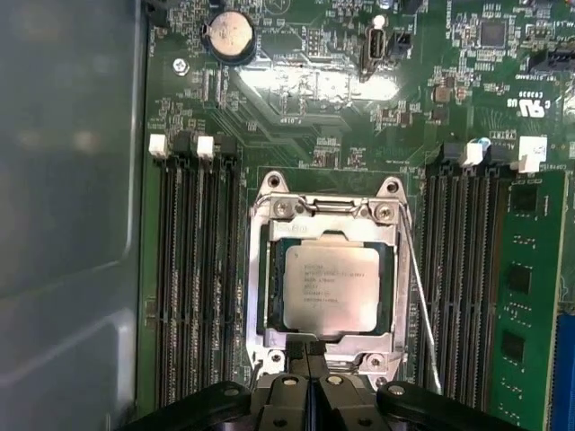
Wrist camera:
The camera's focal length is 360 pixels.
i need the depth for the point at (406, 324)
[a] 31.9 cm
[b] 8.9 cm
[c] 16.8 cm
=> [c] 16.8 cm
If you measured straight from the point at (198, 415) to the silver cpu cover at pixel (325, 214) with a ruler, what would you get?
[a] 9.7 cm
[b] 17.2 cm
=> [a] 9.7 cm
Determine the distance from the point at (59, 280) to the point at (94, 415).
[a] 6.8 cm
[b] 11.3 cm
[c] 18.9 cm
[d] 4.1 cm
=> [a] 6.8 cm
What's the depth to the silver cpu cover at pixel (325, 214)?
[a] 11.6 cm
[b] 8.2 cm
[c] 16.3 cm
=> [c] 16.3 cm
distance from camera to the point at (198, 415)?
[a] 2.5 cm
[b] 3.8 cm
[c] 6.0 cm
[d] 9.3 cm
=> [d] 9.3 cm
Guess how far the point at (379, 169) is from the lens.
[a] 16.8 cm
[b] 8.0 cm
=> [a] 16.8 cm
Camera-to-point at (212, 278) range?
[a] 16.9 cm
[b] 79.4 cm
[c] 36.6 cm
=> [a] 16.9 cm
I'm trying to figure out how much farther back the point at (509, 16) is than the point at (59, 280). Any idea?
[a] 5.2 cm
[b] 8.6 cm
=> [a] 5.2 cm
